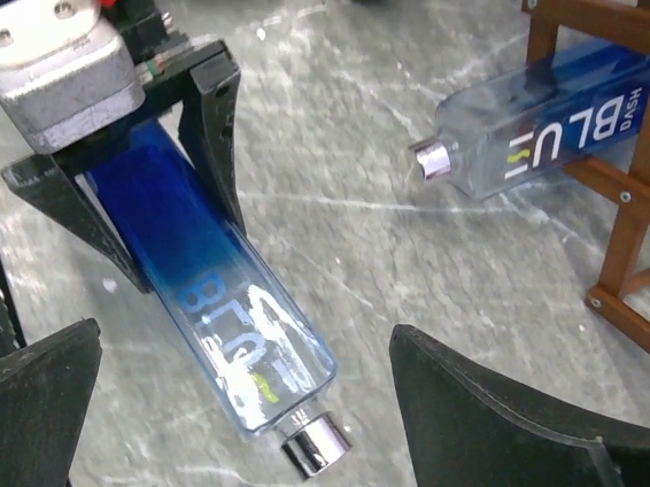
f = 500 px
> Without moving the bottle, would the gripper need to be moved left to get in line with it? Write 1 for yes and 0 for no.
1
> To come in line with the gripper, should the silver cap at x=315, y=447 be moved right or left in this photo?
left
> For reaching the bottle, does the silver cap at x=315, y=447 go up or down in the picture?
up
